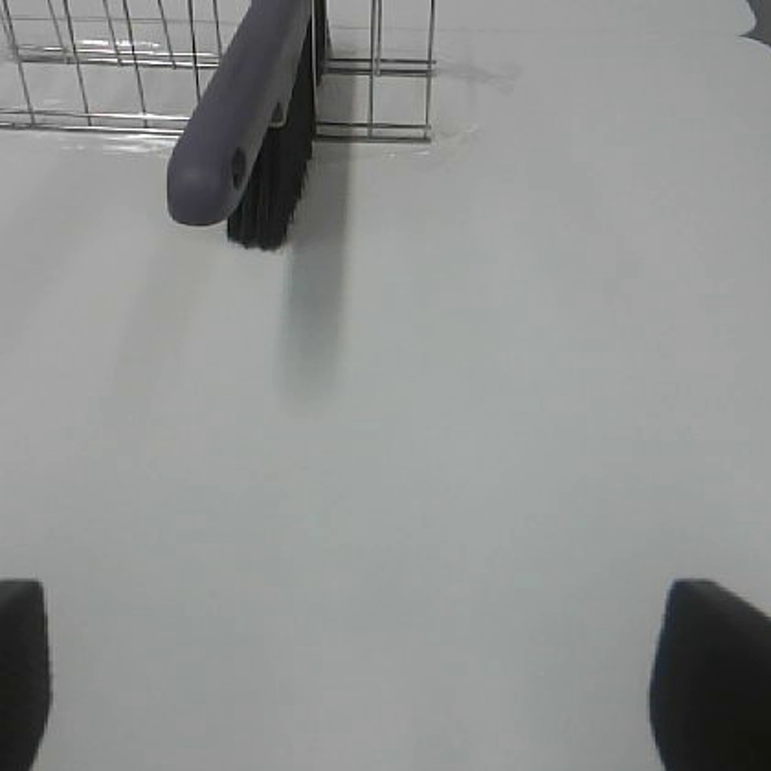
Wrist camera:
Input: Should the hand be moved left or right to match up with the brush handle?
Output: left
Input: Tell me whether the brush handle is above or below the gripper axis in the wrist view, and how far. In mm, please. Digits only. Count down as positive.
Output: -58
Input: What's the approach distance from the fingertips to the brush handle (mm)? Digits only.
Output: 320
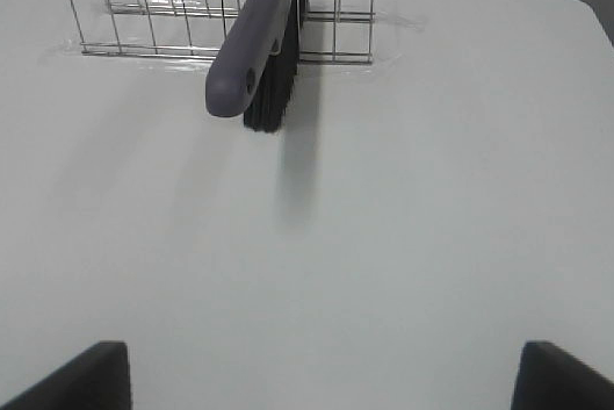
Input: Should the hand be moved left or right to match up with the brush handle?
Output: left
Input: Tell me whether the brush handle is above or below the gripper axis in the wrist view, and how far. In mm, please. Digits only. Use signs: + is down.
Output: -58
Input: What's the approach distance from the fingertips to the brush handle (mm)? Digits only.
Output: 320
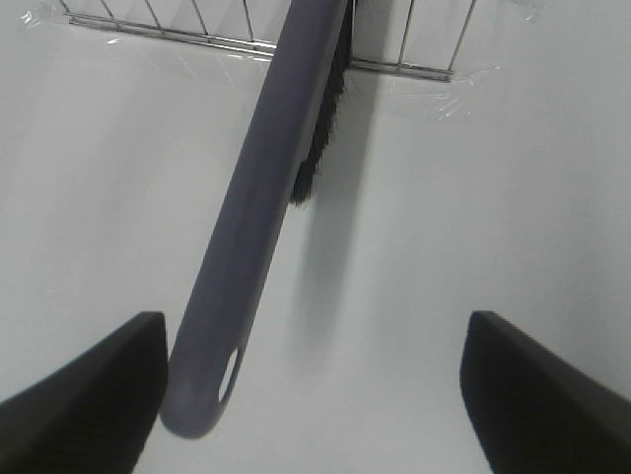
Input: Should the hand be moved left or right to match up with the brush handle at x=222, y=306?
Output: left
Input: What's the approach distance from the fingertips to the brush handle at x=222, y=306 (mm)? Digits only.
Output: 78
